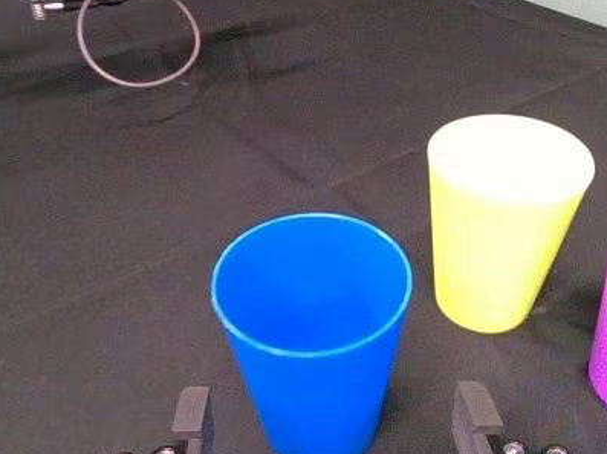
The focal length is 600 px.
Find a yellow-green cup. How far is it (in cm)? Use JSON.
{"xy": [483, 170], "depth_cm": 24.8}
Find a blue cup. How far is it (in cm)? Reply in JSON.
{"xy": [311, 289], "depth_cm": 23.6}
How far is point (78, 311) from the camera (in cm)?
30.0
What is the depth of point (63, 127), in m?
0.446
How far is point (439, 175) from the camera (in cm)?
23.1
